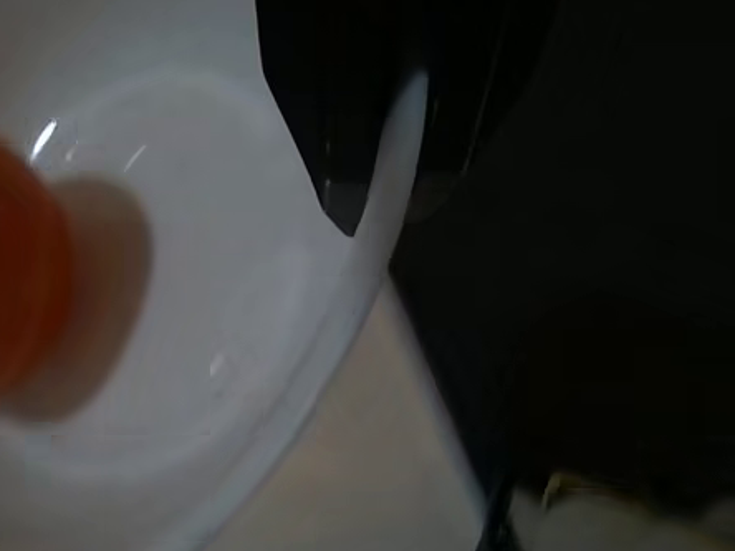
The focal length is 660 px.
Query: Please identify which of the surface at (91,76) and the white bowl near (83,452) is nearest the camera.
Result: white bowl near (83,452)
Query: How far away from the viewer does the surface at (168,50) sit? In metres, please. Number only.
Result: 0.152
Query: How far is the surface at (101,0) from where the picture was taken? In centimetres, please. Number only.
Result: 15.3
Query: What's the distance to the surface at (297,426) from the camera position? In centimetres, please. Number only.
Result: 7.6
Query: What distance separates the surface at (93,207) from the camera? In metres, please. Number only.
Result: 0.149
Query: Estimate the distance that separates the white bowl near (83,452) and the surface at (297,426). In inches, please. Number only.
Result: 3.2
